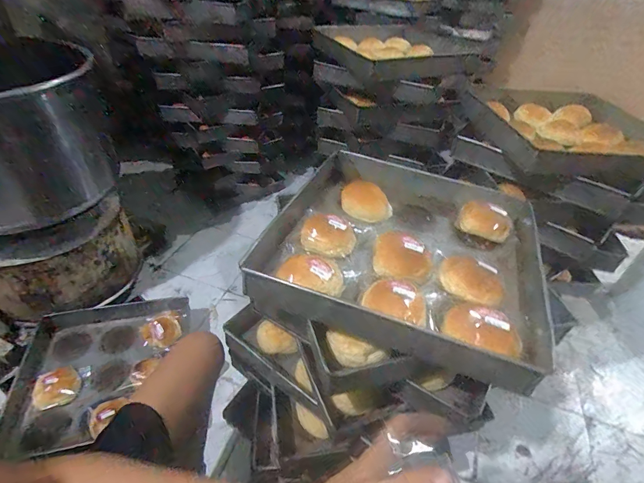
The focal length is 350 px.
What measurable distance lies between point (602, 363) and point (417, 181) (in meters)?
0.93

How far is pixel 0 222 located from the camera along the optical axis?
765 mm

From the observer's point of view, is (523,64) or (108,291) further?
(523,64)

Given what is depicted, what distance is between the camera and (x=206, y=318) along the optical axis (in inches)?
46.18

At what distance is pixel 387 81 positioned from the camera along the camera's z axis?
0.99 m

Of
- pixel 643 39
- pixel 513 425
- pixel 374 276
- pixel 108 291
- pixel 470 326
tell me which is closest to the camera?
pixel 470 326

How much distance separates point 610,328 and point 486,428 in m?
0.64

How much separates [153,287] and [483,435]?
111.5cm

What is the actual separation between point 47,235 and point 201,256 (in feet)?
1.77

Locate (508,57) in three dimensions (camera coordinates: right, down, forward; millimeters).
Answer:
(1020, -1005, 1924)

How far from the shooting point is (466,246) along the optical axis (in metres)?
0.65

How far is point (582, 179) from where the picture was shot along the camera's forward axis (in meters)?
0.76

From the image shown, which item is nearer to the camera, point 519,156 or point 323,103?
point 519,156

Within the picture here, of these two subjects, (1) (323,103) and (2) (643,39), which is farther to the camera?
(2) (643,39)

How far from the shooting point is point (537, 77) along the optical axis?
1986mm

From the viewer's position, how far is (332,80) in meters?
1.00

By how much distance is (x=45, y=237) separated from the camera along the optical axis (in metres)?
0.84

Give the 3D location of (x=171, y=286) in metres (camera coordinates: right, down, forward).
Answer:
(-0.525, 0.157, 1.226)

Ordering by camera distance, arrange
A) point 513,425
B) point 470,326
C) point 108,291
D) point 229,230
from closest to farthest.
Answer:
point 470,326 < point 513,425 < point 108,291 < point 229,230

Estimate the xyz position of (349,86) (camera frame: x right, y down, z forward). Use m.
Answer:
(0.079, -0.442, 1.005)

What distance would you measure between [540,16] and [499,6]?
0.35 m

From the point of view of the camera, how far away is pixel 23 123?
0.63 meters

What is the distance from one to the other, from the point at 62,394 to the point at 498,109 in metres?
1.28
